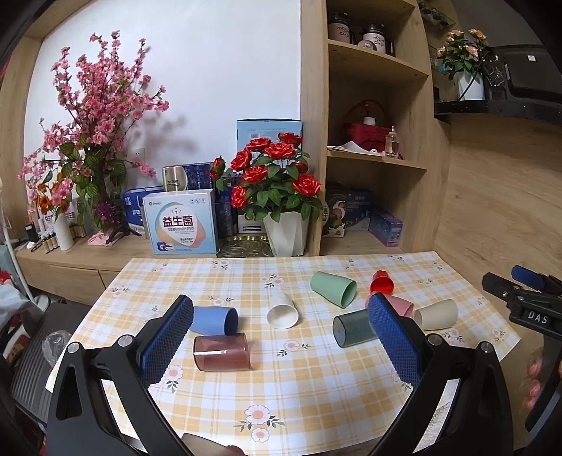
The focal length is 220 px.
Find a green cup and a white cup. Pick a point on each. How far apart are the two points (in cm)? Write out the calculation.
Green cup: pixel (338, 288), depth ≈ 47.6 cm
White cup: pixel (283, 314), depth ≈ 43.0 cm
Difference across the image ≈ 13.3 cm
Depth difference = 47.6 - 43.0 = 4.6 cm
Total distance = sqrt(difference across the image^2 + depth difference^2) = sqrt(13.3^2 + 4.6^2) = 14.1 cm
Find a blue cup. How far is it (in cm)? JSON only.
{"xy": [211, 320], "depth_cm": 37.0}
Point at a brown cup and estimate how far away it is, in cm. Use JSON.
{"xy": [215, 353], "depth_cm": 30.5}
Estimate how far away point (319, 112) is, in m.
0.58
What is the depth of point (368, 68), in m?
0.60
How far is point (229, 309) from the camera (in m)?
0.39
